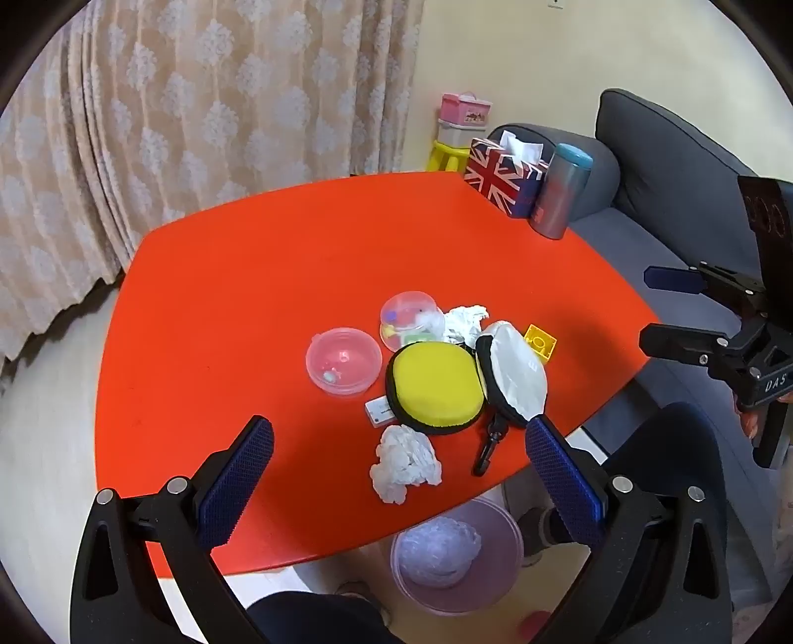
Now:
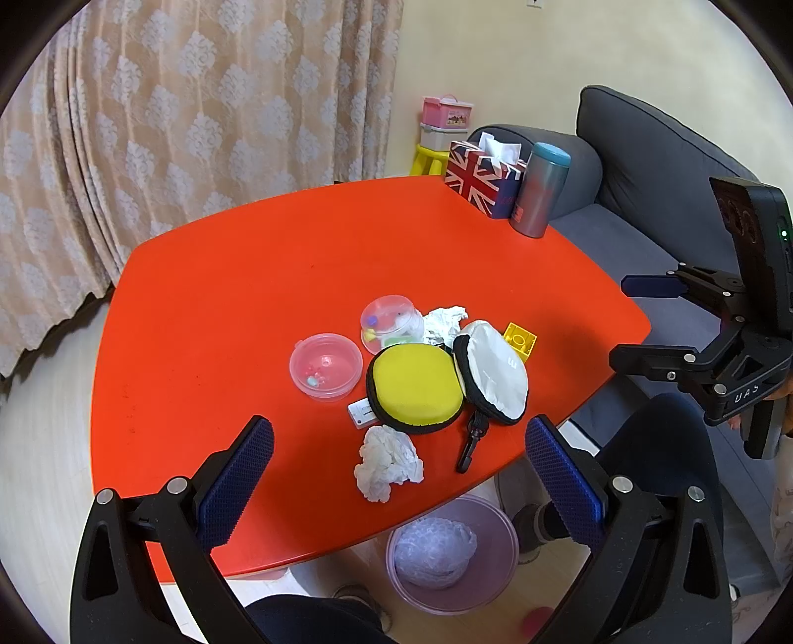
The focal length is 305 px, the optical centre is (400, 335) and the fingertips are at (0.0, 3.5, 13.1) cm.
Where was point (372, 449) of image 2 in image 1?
[389, 449]
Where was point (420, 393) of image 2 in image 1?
[440, 393]
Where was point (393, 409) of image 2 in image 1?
[412, 408]
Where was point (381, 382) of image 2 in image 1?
[400, 380]
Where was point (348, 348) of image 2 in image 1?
[367, 344]
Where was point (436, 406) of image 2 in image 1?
[456, 407]
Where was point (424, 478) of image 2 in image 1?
[442, 481]
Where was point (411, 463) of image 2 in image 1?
[429, 465]
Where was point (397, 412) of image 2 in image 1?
[416, 412]
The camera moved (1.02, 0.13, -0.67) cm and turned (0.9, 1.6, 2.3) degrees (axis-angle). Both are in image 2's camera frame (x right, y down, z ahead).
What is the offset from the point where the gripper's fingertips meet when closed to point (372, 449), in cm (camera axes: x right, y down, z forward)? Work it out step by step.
In image 1: (389, 449)
Lens distortion: too large to triangulate
Estimated depth ≈ 20.1 cm
Right of the camera ≈ -1.9 cm
Down from the camera ≈ 7.9 cm
From the fingertips = (right, down, depth) - fingertips = (-1.9, 7.9, 20.1) - (0.0, 3.5, 13.1) = (-1.9, 4.4, 7.0) cm
If I closed now, would that point be between the fingertips? no
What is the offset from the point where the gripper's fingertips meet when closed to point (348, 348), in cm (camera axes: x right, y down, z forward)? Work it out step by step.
In image 1: (367, 344)
Lens distortion: small
With the camera's turn undone = (367, 344) rotated by (-0.9, -1.6, -2.3) degrees = (359, 350)
Parallax in x = 359 - 348 = 11 px
Pixels from centre = 359 - 400 = -41 px
Depth = (focal length · move right - pixels from centre · move ahead) / parallax = (305 · 1.02 - (-41) · (-0.67)) / 11 = (311.1 - 27.47) / 11 = 283.63 / 11 = 25.8 cm
Right of the camera = (x - centre x) · depth / focal length = (348 - 400) · 25.8 / 305 = -4.4 cm
Down from the camera = (y - centre y) · depth / focal length = (348 - 335) · 25.8 / 305 = 1.1 cm
From the fingertips = (right, down, depth) - fingertips = (-4.4, 1.1, 25.8) - (0.0, 3.5, 13.1) = (-4.4, -2.4, 12.7) cm
If I closed now, would that point be between the fingertips? no
